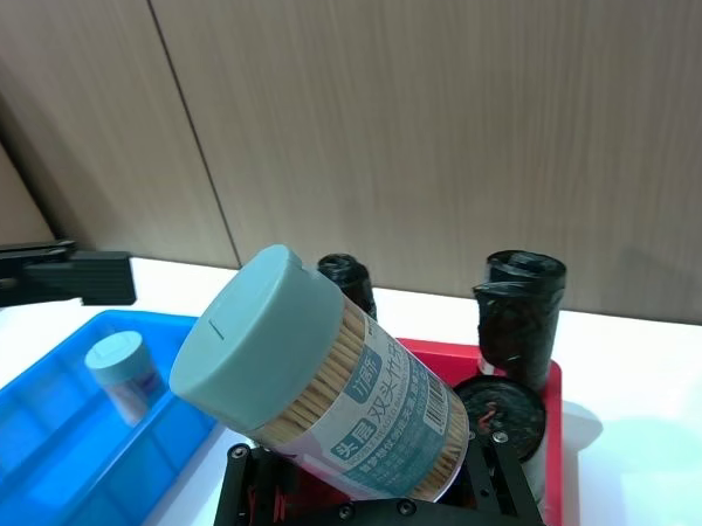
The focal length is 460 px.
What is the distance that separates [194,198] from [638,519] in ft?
1.907

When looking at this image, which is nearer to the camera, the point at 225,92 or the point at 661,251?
the point at 661,251

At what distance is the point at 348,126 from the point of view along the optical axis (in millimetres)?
472

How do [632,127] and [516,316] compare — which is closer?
[516,316]

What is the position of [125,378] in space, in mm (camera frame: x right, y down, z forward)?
(-195, 100, 398)

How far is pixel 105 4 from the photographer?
52.4cm

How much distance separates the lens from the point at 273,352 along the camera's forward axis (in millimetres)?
99

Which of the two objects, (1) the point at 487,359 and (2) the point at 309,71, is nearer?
(1) the point at 487,359

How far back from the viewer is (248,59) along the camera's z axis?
483mm

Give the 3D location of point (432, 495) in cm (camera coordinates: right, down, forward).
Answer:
(2.2, 6.2, 12.2)

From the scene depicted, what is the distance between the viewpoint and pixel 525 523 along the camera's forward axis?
10.2cm

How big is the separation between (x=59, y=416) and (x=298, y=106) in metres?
0.391

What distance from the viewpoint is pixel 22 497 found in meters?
0.393

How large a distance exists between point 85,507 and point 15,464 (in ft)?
0.574

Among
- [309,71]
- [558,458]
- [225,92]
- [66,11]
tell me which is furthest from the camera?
[66,11]

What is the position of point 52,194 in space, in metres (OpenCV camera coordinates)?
(-0.507, -0.116, 0.780)

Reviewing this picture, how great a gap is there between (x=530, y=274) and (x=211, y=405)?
210mm

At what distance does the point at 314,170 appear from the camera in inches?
20.42

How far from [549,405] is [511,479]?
0.654 feet

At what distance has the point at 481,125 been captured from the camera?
1.355ft

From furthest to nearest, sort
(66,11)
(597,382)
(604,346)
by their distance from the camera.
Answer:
(66,11), (604,346), (597,382)

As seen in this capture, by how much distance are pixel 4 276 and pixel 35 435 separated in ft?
0.858

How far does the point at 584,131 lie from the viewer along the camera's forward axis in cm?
37.8
